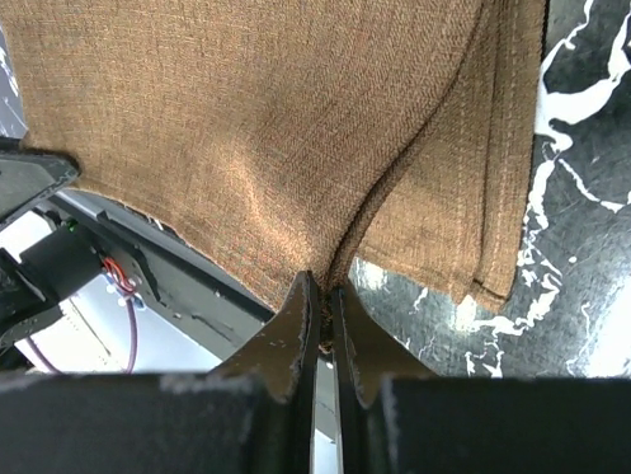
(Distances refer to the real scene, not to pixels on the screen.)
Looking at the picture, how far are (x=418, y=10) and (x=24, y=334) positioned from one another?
1.549ft

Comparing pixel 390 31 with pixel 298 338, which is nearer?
pixel 298 338

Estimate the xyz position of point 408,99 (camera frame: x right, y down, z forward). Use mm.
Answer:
(28, -42, 149)

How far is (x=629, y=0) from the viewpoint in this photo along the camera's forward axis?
109mm

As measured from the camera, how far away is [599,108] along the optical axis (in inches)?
5.01

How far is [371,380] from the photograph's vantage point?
7.2cm

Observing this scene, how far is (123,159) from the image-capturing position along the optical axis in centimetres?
25.9

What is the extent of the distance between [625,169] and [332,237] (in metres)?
0.090

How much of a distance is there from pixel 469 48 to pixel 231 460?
12.9cm

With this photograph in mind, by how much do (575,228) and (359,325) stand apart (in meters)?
0.094

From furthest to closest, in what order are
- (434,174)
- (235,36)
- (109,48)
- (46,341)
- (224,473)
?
(46,341) → (109,48) → (235,36) → (434,174) → (224,473)

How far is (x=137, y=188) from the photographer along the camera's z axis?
264 mm

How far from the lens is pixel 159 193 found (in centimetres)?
25.6

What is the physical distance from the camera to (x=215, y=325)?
1.480 ft

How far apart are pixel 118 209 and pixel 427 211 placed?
1.116 ft

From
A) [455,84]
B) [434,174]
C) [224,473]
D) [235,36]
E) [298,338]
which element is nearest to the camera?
[224,473]

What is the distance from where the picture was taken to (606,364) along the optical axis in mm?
180

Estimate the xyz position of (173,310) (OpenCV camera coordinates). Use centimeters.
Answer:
(-14.1, 7.3, 50.0)

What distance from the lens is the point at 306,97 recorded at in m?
0.175

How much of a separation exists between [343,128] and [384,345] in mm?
94

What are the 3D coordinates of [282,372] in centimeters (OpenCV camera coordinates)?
(-0.5, 2.1, 7.6)

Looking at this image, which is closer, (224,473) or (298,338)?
(224,473)

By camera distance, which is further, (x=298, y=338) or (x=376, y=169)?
(x=376, y=169)
